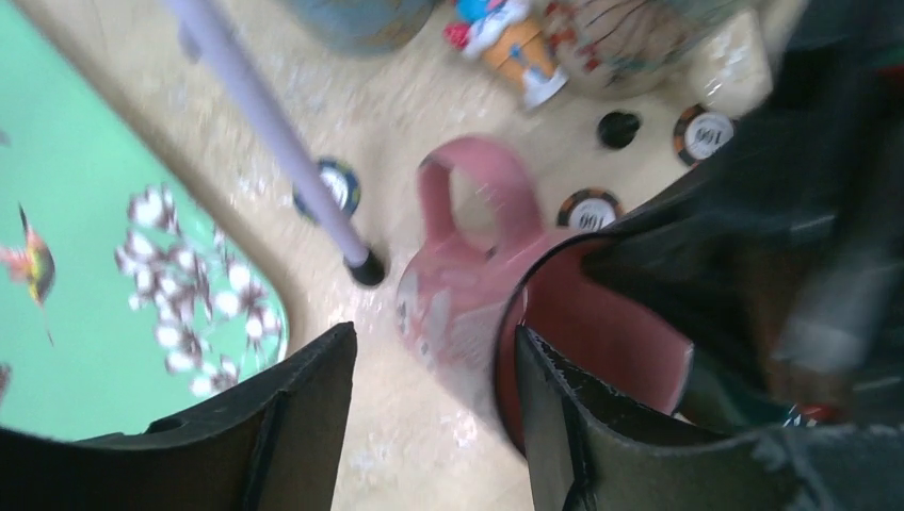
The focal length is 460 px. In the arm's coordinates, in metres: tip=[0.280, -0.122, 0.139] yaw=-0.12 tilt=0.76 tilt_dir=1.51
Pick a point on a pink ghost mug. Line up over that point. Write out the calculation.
Pink ghost mug: at (469, 286)
Going straight down, the gripper lands at: (439, 320)
Offset right in the picture ≈ 0.011 m
Offset up in the picture ≈ 0.013 m
Picture right, in the arm's axes = (cos(yaw), sin(yaw)) = (cos(-0.12), sin(-0.12)) = (0.993, -0.120)
Picture up, in the arm's axes = (-sin(yaw), cos(yaw)) = (0.120, 0.993)
Move = offset right × picture right + offset up × picture up = 0.011 × (0.993, -0.120) + 0.013 × (0.120, 0.993) = (0.012, 0.012) m
Target = tip + move = (0.280, -0.122) + (0.012, 0.012) = (0.292, -0.110) m
Length of the move = √(0.012² + 0.012²) = 0.017 m
Lined up already (within 0.02 m)? 0.017 < 0.02, so yes
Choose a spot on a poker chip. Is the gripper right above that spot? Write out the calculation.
Poker chip: at (592, 210)
Going straight down, the gripper lands at: (439, 320)
Offset right in the picture ≈ 0.080 m
Offset up in the picture ≈ 0.044 m
Picture right, in the arm's axes = (cos(yaw), sin(yaw)) = (cos(-0.12), sin(-0.12)) = (0.993, -0.120)
Picture up, in the arm's axes = (-sin(yaw), cos(yaw)) = (0.120, 0.993)
Move = offset right × picture right + offset up × picture up = 0.080 × (0.993, -0.120) + 0.044 × (0.120, 0.993) = (0.085, 0.034) m
Target = tip + move = (0.280, -0.122) + (0.085, 0.034) = (0.365, -0.088) m
Length of the move = √(0.085² + 0.034²) = 0.092 m
Lined up (within 0.02 m)? 0.092 ≥ 0.02, so no
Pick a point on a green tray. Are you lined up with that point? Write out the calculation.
Green tray: at (133, 282)
Going straight down, the gripper lands at: (439, 320)
Offset right in the picture ≈ -0.195 m
Offset up in the picture ≈ -0.003 m
Picture right, in the arm's axes = (cos(yaw), sin(yaw)) = (cos(-0.12), sin(-0.12)) = (0.993, -0.120)
Picture up, in the arm's axes = (-sin(yaw), cos(yaw)) = (0.120, 0.993)
Move = offset right × picture right + offset up × picture up = -0.195 × (0.993, -0.120) + (-0.003) × (0.120, 0.993) = (-0.194, 0.020) m
Target = tip + move = (0.280, -0.122) + (-0.194, 0.020) = (0.086, -0.102) m
Length of the move = √((-0.194)² + 0.020²) = 0.195 m
Lined up (within 0.02 m)? 0.195 ≥ 0.02, so no
